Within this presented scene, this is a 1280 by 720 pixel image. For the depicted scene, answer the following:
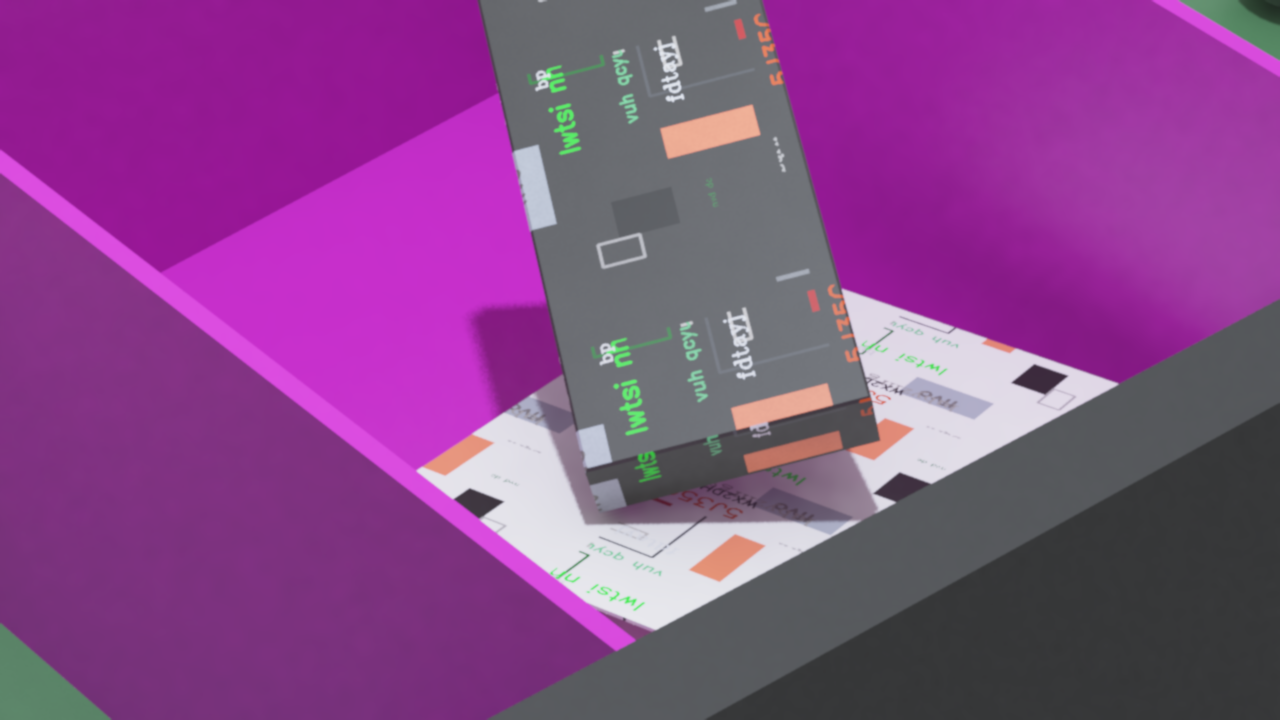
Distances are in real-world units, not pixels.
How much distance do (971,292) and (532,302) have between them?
14.0cm

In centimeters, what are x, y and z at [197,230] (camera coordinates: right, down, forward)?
(-14.0, -4.1, 120.9)

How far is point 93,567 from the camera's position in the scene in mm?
1033

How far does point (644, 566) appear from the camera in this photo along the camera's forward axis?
1.00 meters

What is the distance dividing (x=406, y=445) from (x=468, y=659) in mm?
249

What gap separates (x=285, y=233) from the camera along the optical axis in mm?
1226

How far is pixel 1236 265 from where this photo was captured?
3.588 feet

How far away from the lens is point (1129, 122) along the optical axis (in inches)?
43.29

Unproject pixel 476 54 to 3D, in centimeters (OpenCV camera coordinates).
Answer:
(-5.4, -10.2, 126.9)

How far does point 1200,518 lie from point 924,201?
0.50m

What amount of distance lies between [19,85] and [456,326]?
16.6 centimetres

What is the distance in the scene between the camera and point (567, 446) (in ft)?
3.45

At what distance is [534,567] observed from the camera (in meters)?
0.88

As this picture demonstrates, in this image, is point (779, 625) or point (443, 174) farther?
point (443, 174)

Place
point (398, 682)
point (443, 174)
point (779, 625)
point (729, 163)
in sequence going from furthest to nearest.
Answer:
1. point (443, 174)
2. point (729, 163)
3. point (398, 682)
4. point (779, 625)

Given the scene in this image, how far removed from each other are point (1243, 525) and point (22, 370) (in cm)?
41.8

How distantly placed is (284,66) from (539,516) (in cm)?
24.1

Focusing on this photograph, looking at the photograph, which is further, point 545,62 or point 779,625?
point 545,62

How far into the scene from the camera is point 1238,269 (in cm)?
109.4

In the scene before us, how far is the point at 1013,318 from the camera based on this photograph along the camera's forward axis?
117.4 cm

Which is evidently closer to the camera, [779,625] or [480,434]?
[779,625]

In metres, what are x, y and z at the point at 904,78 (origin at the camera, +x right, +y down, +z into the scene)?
(0.081, -0.086, 1.162)

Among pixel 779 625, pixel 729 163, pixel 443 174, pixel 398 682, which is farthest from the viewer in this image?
pixel 443 174
